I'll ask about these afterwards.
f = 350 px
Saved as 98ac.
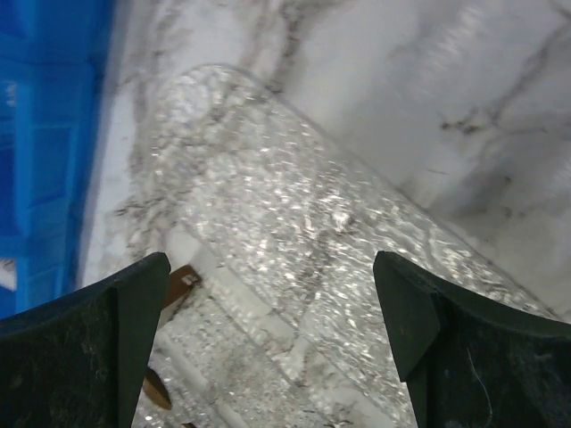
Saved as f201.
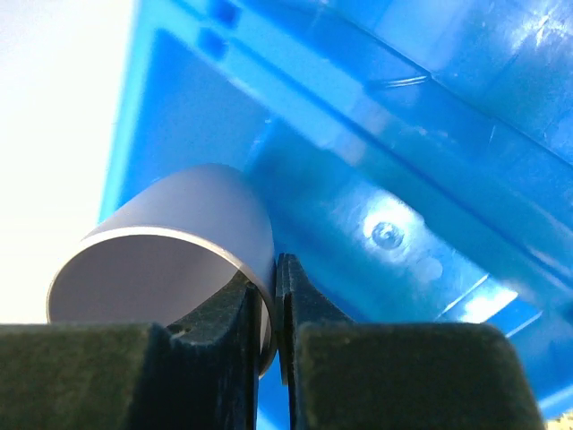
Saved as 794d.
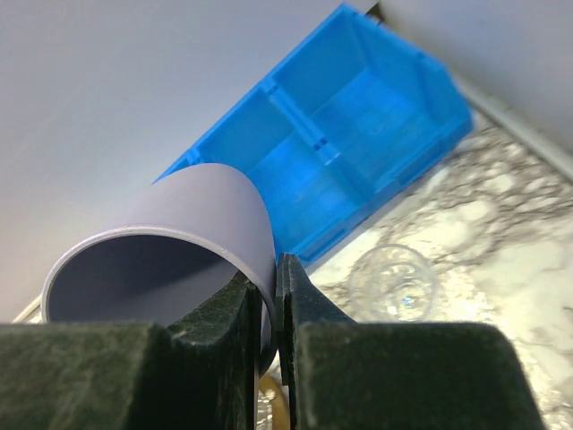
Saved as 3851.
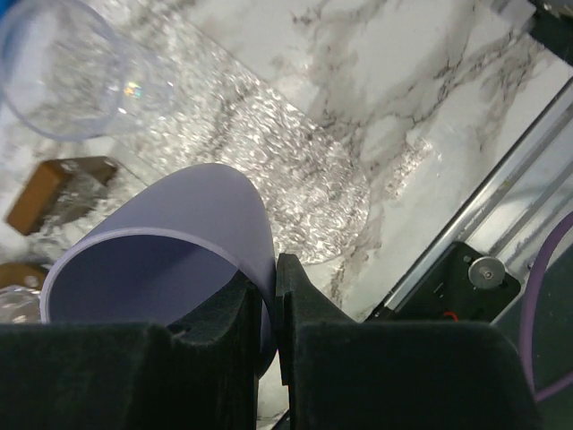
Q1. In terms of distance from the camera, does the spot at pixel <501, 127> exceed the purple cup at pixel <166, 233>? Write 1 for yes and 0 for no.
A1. 1

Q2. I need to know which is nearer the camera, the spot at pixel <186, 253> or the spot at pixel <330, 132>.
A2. spot at pixel <186, 253>

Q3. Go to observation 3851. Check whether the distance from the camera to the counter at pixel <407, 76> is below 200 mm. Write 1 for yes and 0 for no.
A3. 0

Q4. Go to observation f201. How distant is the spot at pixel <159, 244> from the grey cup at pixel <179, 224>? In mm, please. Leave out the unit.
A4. 71

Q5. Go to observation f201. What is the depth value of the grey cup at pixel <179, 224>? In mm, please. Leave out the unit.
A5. 103

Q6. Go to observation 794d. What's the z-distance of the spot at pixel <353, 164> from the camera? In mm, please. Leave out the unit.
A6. 507

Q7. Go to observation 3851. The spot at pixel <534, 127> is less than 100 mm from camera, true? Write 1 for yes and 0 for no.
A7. 0

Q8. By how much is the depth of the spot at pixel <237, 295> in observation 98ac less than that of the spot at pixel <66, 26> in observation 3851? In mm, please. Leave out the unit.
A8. 41

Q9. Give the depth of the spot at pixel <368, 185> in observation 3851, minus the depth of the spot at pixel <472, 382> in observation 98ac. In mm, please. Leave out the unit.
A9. 223

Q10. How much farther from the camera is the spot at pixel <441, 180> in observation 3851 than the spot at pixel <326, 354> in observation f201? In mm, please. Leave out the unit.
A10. 259

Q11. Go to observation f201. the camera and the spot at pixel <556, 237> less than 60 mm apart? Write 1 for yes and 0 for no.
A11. 0

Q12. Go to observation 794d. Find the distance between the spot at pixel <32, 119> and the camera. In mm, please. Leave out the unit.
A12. 532

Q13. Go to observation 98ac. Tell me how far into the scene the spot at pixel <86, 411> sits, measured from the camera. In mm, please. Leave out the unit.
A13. 86

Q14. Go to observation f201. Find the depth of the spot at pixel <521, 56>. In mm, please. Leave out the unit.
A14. 162

